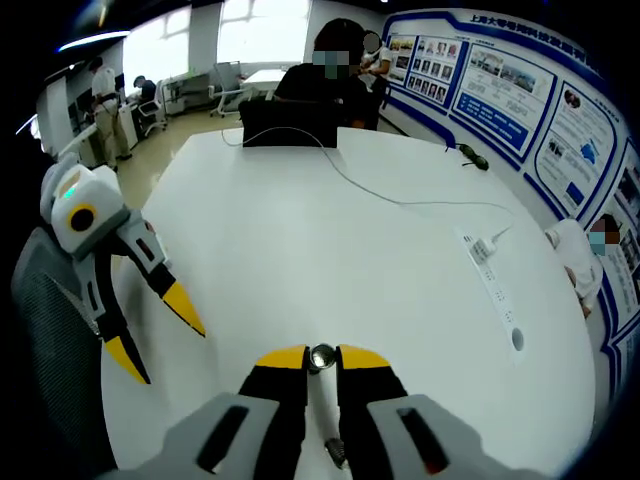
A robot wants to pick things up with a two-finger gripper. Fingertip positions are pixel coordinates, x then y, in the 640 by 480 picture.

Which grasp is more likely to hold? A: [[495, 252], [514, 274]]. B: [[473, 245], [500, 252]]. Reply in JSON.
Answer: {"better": "B", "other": "misses"}

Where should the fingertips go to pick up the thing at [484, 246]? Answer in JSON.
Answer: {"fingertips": [[481, 235], [493, 260]]}

